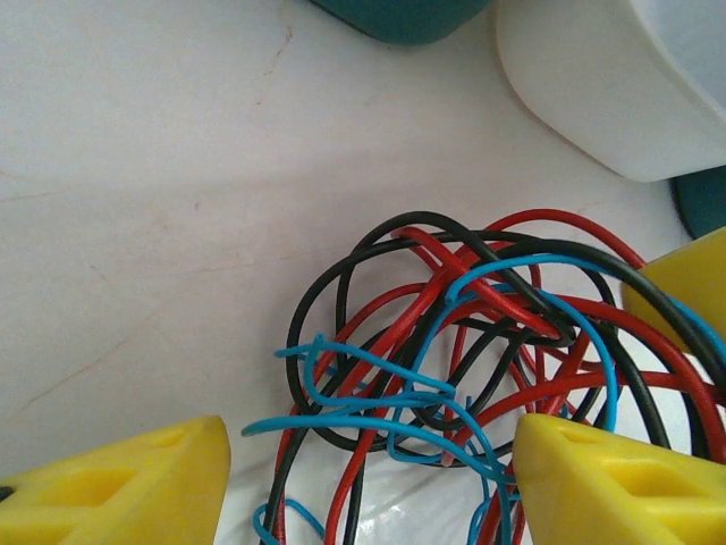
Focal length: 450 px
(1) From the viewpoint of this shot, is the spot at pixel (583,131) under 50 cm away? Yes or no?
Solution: Yes
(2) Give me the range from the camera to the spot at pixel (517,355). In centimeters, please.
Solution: 18
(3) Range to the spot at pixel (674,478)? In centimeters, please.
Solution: 7
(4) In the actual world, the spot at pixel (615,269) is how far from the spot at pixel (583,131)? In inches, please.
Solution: 5
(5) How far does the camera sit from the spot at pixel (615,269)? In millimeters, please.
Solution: 96
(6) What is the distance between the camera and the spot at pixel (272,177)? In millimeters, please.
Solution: 141
